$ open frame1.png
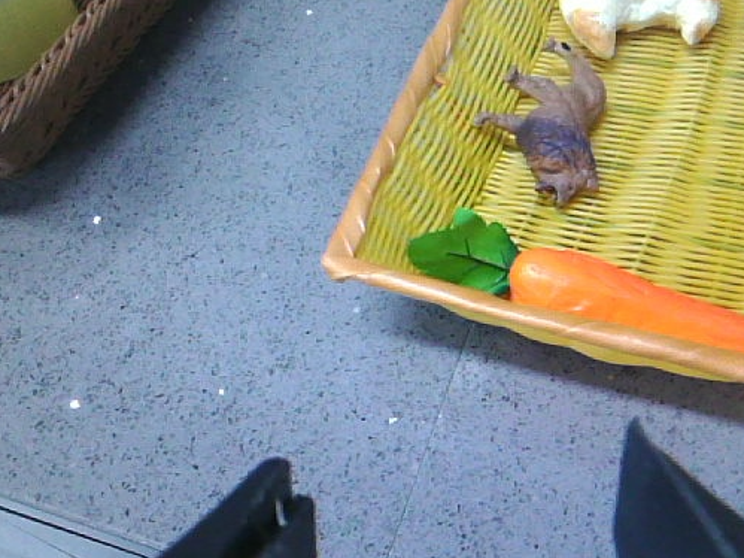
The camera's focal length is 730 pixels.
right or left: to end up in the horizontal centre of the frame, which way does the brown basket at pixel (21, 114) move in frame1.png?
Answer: right
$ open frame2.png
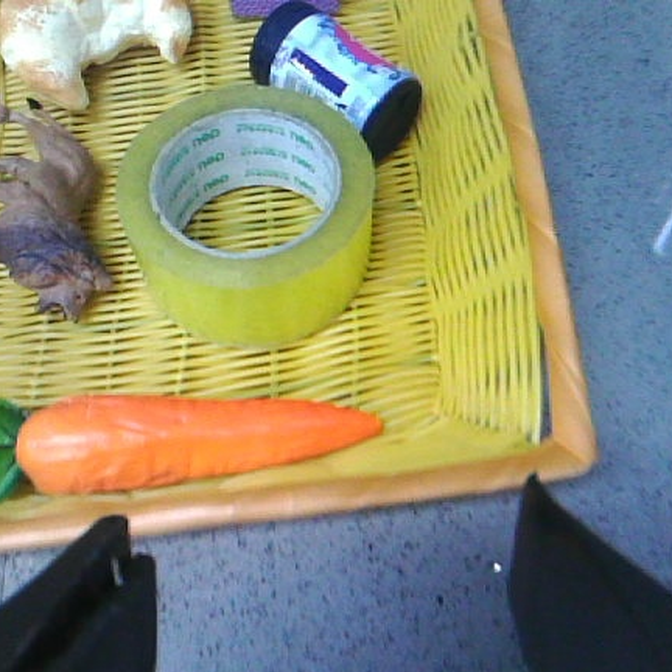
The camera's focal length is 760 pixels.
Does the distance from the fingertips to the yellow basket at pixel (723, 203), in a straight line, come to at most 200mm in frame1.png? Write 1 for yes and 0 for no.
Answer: 0
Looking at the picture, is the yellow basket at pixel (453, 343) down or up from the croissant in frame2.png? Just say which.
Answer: down
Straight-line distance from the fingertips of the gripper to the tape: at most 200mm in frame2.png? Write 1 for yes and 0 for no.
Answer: 0
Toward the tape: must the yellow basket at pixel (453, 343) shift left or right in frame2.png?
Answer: left
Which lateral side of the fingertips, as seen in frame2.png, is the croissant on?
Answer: left
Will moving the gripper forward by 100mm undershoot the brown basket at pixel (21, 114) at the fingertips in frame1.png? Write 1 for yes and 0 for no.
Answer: 1
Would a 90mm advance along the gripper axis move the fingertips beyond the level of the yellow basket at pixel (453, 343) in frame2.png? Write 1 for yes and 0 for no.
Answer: 0
